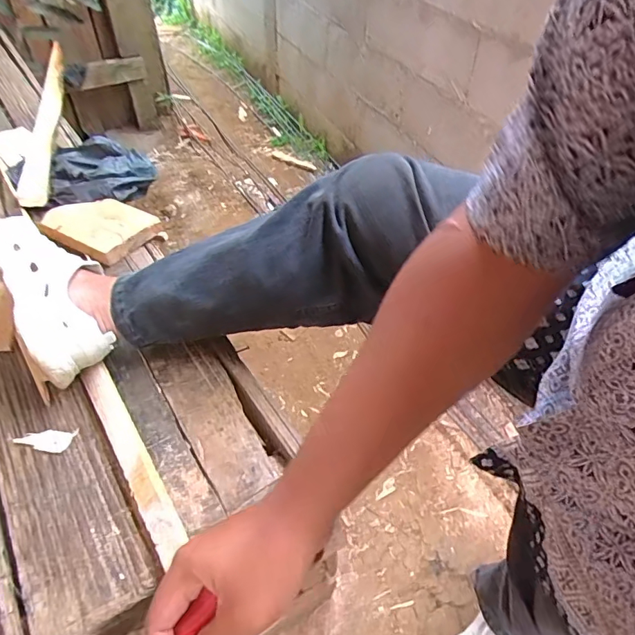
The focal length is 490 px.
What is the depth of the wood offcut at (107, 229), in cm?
85.2
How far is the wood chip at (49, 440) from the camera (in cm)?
58.5
